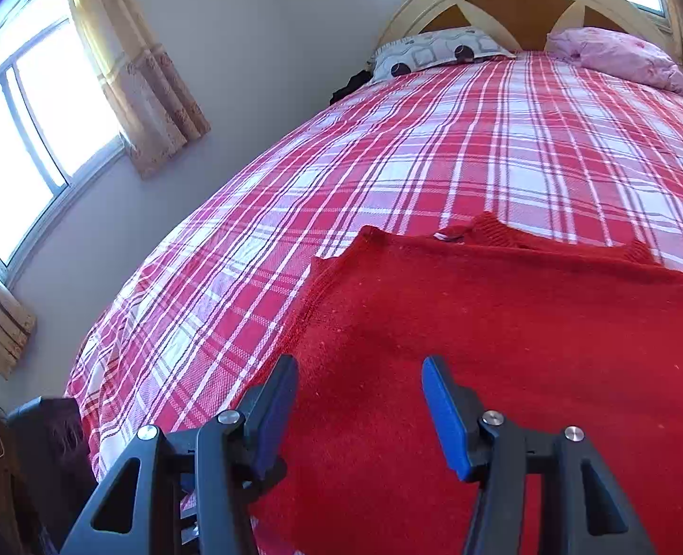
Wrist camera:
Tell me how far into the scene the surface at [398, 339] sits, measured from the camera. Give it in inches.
6.5
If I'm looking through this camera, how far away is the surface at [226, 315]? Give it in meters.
0.268
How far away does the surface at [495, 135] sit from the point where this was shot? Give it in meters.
0.312
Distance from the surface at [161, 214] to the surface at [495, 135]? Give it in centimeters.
123.8
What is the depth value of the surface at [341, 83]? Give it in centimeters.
144.2
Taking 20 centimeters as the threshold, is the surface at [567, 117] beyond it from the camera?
Yep
